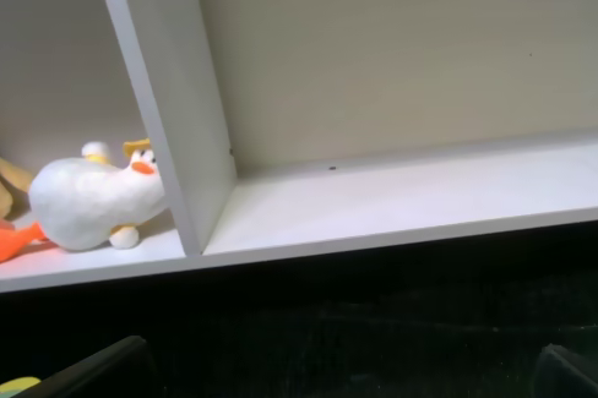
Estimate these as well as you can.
Query: If a left-to-right scan line sweeps across the photo, does it pass the gripper before or after the white duck?
[A] before [B] after
Result: [B]
Query: From the camera's view, which way would the white duck have to be slid to move it away from the gripper, left or right?
[A] left [B] right
Result: [A]
